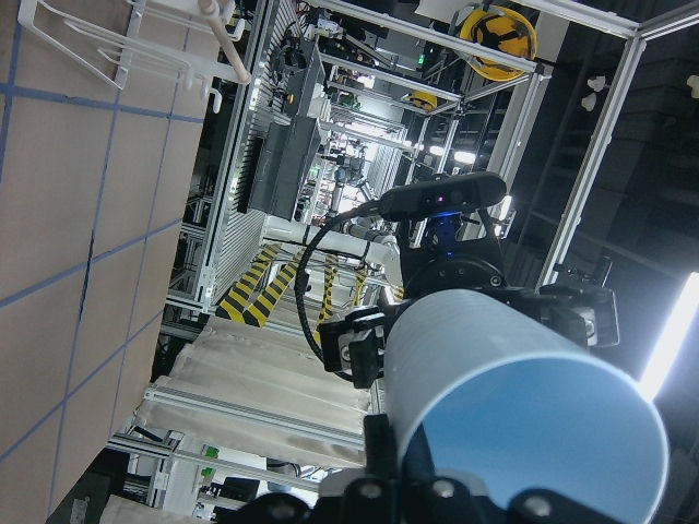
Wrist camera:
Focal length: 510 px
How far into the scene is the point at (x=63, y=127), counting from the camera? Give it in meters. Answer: 0.612 m.
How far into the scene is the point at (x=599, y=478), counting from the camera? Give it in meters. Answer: 0.164 m.
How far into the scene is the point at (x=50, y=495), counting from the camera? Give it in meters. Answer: 0.895 m.
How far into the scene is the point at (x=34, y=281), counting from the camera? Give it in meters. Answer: 0.644 m.
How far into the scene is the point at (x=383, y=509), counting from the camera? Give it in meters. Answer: 0.106 m.
